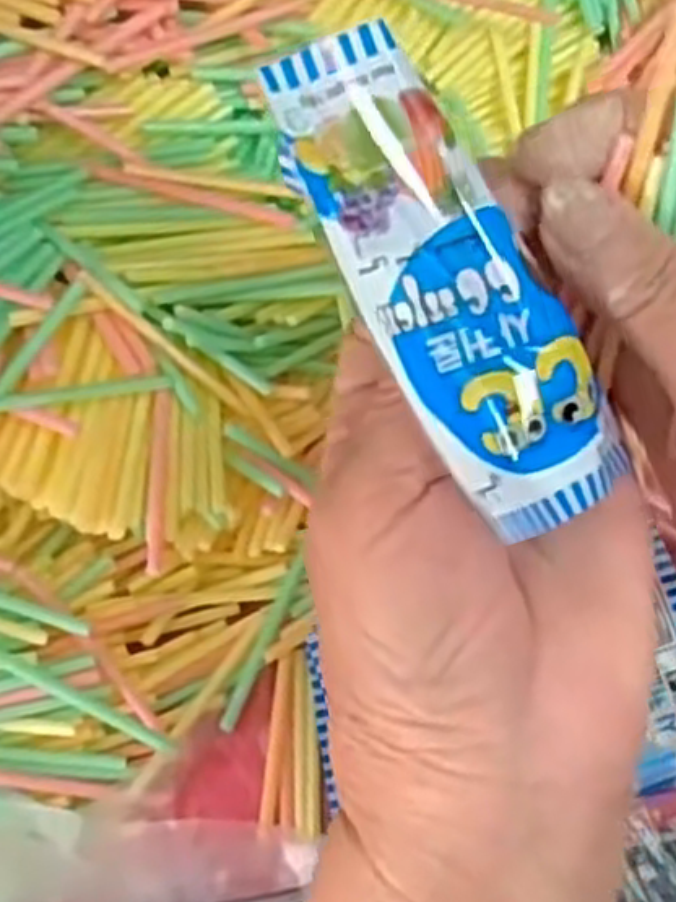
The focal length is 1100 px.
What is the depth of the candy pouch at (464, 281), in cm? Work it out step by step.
Edges: (310, 44), (579, 514)
Real size ≈ 10.6 cm
Size in the image = √((579 - 310)² + (514 - 44)²) = 542 px
Distance from the camera = focal length × real size / size in the image = 1100 × 10.6 / 542 = 21.5 cm
